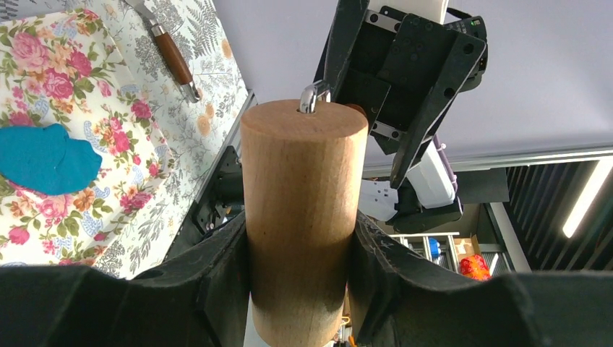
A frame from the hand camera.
If a robot cleared objects in order of distance from the camera, farthest first, would the darker brown wooden handle be cleared before the blue dough?
Options: no | yes
Answer: yes
Rebuilding this photo as paper cutout layers, should the blue dough be placed behind the wooden roller?
Options: no | yes
Answer: yes
Seen by the camera, which item is not farther left, the darker brown wooden handle or the wooden roller?
Options: the wooden roller | the darker brown wooden handle
Answer: the wooden roller
If the wooden roller were nudged slightly to the right in the image, would the gap between it and the darker brown wooden handle in the photo shrink?
Options: yes | no
Answer: no
In a depth map coloured red for near and blue for far, would the wooden roller be redder than the darker brown wooden handle?
Options: yes | no
Answer: yes
In the camera view, is neither 'the gripper is right of the blue dough' nor 'the blue dough is left of the gripper' false?
Options: yes | no
Answer: yes
